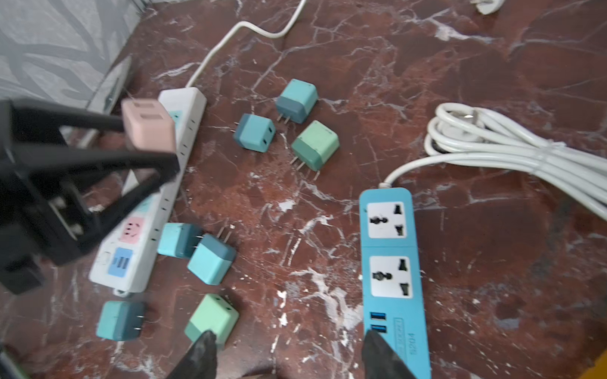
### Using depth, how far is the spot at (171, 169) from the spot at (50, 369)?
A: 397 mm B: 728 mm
A: 397 mm

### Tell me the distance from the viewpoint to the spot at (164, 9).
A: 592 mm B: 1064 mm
A: 592 mm

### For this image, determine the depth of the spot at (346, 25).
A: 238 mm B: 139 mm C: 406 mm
C: 406 mm

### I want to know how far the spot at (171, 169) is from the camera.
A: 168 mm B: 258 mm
A: 168 mm

